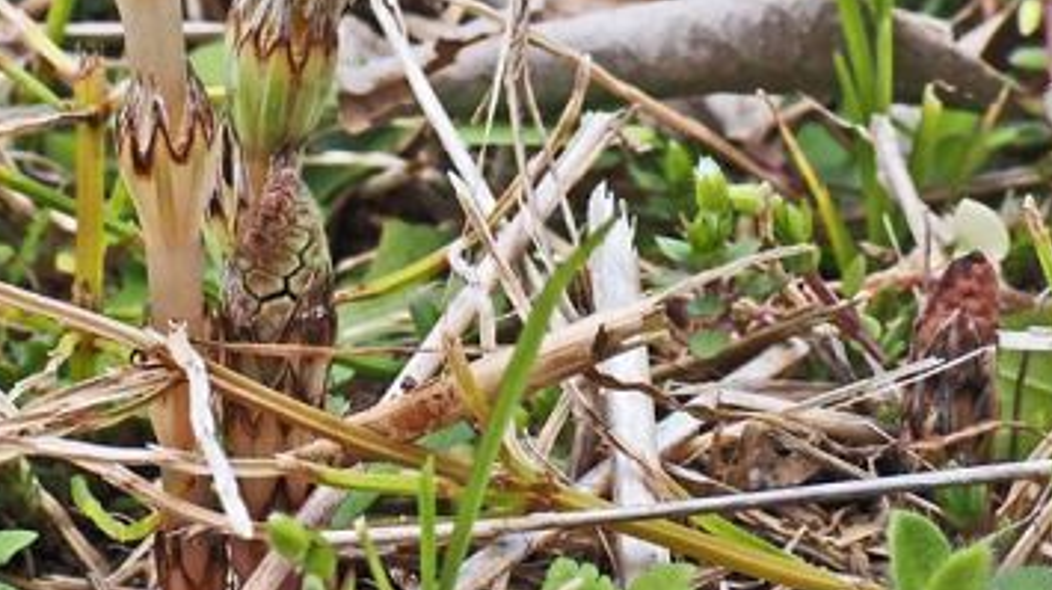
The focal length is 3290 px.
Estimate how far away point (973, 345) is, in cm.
31.8
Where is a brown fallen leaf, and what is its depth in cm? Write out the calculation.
Pixel: (691, 54)
Edges: (342, 84), (988, 66)
Span in pixels = √((988 - 342)² + (84 - 66)²) = 646 px
Physical span ≈ 7.5 cm
Distance from the camera = focal length · physical span / span in pixels = 3290 · 7.5 / 646 = 38.2 cm
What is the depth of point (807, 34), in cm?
38.8
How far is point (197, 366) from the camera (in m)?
0.294
